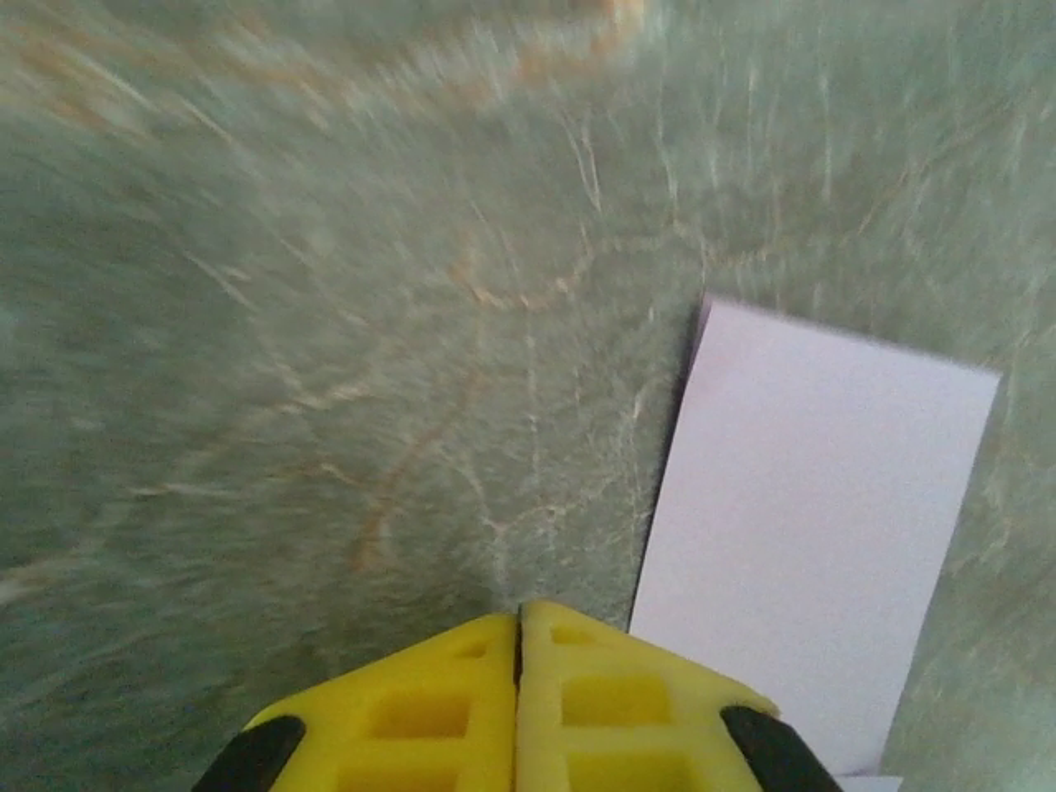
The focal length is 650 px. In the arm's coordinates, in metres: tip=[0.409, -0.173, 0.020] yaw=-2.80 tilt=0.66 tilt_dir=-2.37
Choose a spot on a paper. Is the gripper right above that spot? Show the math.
Paper: at (809, 528)
Where the gripper would land: (504, 619)
Offset right in the picture: about 0.076 m
Offset up in the picture: about -0.004 m
Picture right, in the arm's axes = (cos(yaw), sin(yaw)) = (cos(-2.80), sin(-2.80)) = (-0.942, -0.335)
Picture up, in the arm's axes = (-sin(yaw), cos(yaw)) = (0.335, -0.942)
Move = offset right * picture right + offset up * picture up = 0.076 * (-0.942, -0.335) + (-0.004) * (0.335, -0.942) = (-0.073, -0.022) m
Target = tip + move = (0.409, -0.173) + (-0.073, -0.022) = (0.336, -0.195) m
Length of the move = sqrt((-0.073)^2 + (-0.022)^2) = 0.076 m
Lined up (within 0.02 m)? 0.076 >= 0.02, so no
